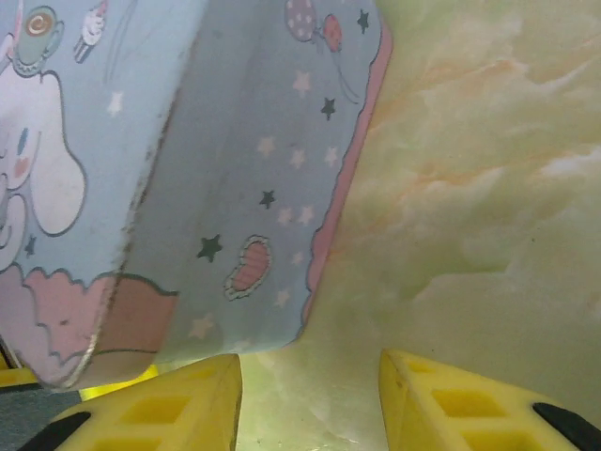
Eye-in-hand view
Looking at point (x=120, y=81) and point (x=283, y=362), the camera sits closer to point (x=120, y=81).
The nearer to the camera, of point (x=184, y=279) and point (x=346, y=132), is point (x=184, y=279).
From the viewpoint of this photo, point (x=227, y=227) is 8.7 centimeters away.
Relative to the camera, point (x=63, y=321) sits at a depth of 7.1 centimeters.
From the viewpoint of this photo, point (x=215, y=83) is 7.3 centimeters away.
